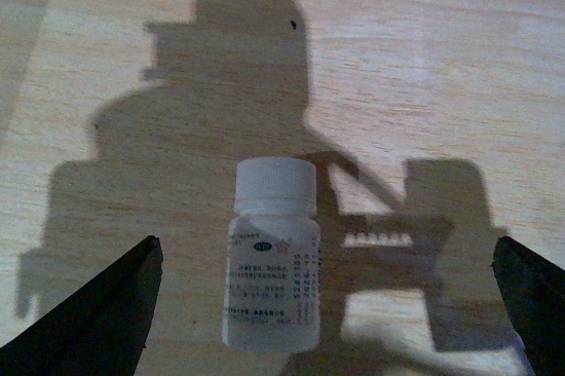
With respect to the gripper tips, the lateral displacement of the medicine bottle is 1.3cm left.
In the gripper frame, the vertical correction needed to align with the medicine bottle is 1.3cm down.
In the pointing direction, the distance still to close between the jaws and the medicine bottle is 1.1cm.
